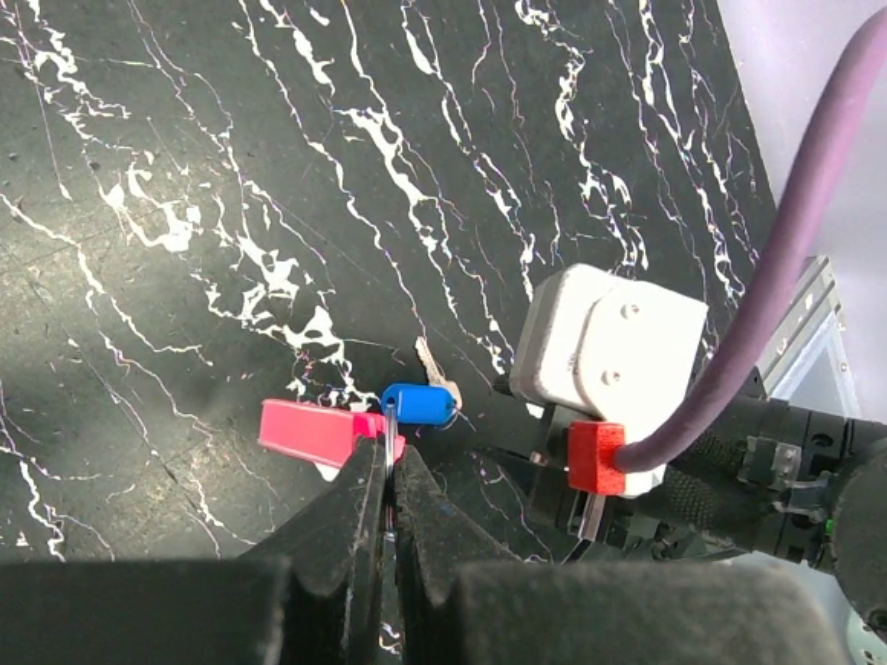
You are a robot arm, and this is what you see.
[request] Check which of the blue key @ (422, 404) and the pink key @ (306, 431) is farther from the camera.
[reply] the blue key
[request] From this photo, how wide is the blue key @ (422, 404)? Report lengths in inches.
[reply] 0.9 in
